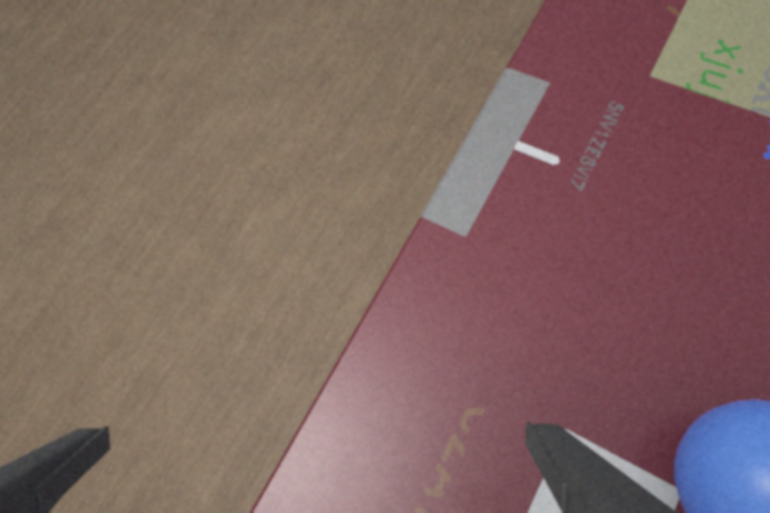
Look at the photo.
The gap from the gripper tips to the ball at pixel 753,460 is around 0.147 m.
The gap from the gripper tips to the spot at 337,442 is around 0.131 m.
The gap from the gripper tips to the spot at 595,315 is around 0.172 m.
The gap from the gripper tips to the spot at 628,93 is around 0.251 m.
